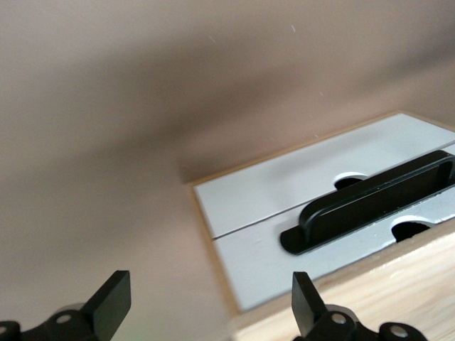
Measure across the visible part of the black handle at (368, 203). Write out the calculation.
Physical span ~ 4.1 cm
Endpoints: (359, 180), (376, 220)
Apparent span = sqrt((376 - 359)**2 + (220 - 180)**2) = 43 px
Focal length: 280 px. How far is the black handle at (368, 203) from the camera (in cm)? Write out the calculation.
Depth = focal length * physical span / apparent span = 280 * 4.1 / 43 = 26.7 cm
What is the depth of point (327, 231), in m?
0.26
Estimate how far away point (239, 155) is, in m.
0.38
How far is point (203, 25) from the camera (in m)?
0.28
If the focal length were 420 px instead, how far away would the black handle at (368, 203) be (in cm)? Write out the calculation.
Depth = focal length * physical span / apparent span = 420 * 4.1 / 43 = 40.0 cm
